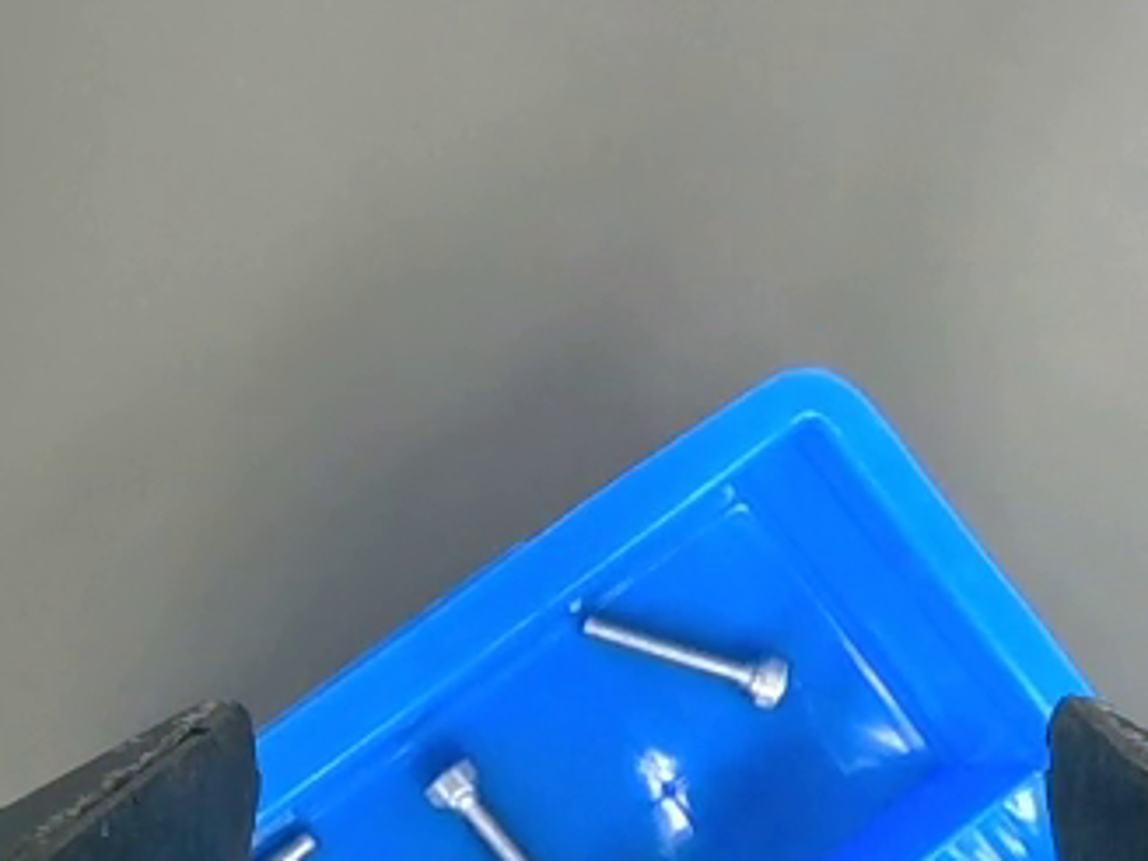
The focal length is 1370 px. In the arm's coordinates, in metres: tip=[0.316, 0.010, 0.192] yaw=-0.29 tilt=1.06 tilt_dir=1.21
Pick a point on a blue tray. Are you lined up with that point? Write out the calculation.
Blue tray: at (726, 838)
Spot straight below the gripper: (567, 779)
Gap right in the picture ~ 0.036 m
Gap up in the picture ~ -0.013 m
Picture right, in the arm's axes = (cos(yaw), sin(yaw)) = (cos(-0.29), sin(-0.29)) = (0.958, -0.286)
Picture up, in the arm's axes = (-sin(yaw), cos(yaw)) = (0.286, 0.958)
Move = gap right * picture right + gap up * picture up = 0.036 * (0.958, -0.286) + (-0.013) * (0.286, 0.958) = (0.031, -0.023) m
Target = tip + move = (0.316, 0.010) + (0.031, -0.023) = (0.347, -0.013) m
Length of the move = sqrt(0.031**2 + (-0.023)**2) = 0.039 m
Lined up (within 0.02 m)? 0.039 >= 0.02, so no
